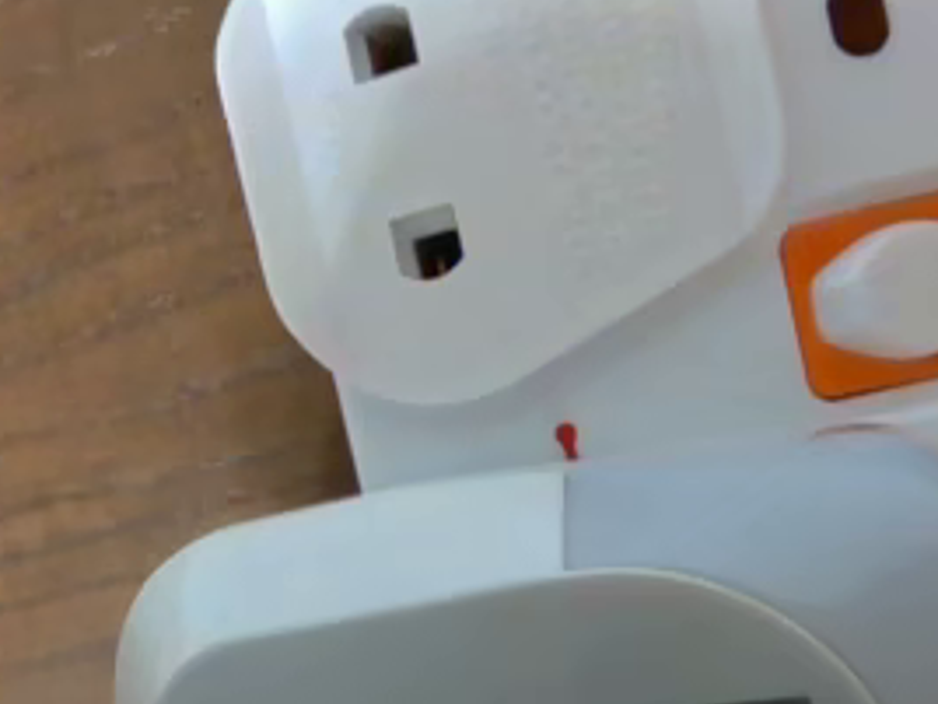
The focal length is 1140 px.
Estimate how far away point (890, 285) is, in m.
0.10
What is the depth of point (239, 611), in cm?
8.0
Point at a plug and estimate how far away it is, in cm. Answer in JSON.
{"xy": [502, 82], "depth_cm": 9.7}
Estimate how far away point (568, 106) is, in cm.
9.6
